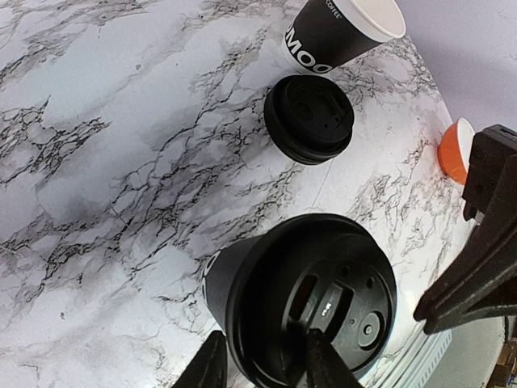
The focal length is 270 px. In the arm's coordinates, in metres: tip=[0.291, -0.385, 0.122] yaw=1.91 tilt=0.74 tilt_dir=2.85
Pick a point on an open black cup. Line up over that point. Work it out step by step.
Open black cup: pixel (343, 27)
Spot straight below the gripper: (266, 341)
Error right in the picture ~ 0.092 m
Error up in the picture ~ 0.205 m
Picture right, in the arm's axes = (cos(yaw), sin(yaw)) = (cos(1.91), sin(1.91)) = (-0.333, 0.943)
Picture up, in the arm's axes = (-sin(yaw), cos(yaw)) = (-0.943, -0.333)
Move = error right * picture right + error up * picture up = 0.092 * (-0.333, 0.943) + 0.205 * (-0.943, -0.333) = (-0.224, 0.018) m
New position = tip + move = (0.291, -0.385) + (-0.224, 0.018) = (0.067, -0.367) m
Length of the move = sqrt((-0.224)**2 + 0.018**2) = 0.225 m
Lined up already (within 0.02 m)? 0.225 >= 0.02, so no
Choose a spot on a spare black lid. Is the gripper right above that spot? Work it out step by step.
Spare black lid: pixel (308, 119)
Spot straight below the gripper: (266, 341)
Error right in the picture ~ 0.087 m
Error up in the picture ~ 0.139 m
Picture right, in the arm's axes = (cos(yaw), sin(yaw)) = (cos(1.91), sin(1.91)) = (-0.333, 0.943)
Picture up, in the arm's axes = (-sin(yaw), cos(yaw)) = (-0.943, -0.333)
Move = error right * picture right + error up * picture up = 0.087 * (-0.333, 0.943) + 0.139 * (-0.943, -0.333) = (-0.160, 0.036) m
New position = tip + move = (0.291, -0.385) + (-0.160, 0.036) = (0.131, -0.349) m
Length of the move = sqrt((-0.160)**2 + 0.036**2) = 0.164 m
Lined up (within 0.02 m)? 0.164 >= 0.02, so no
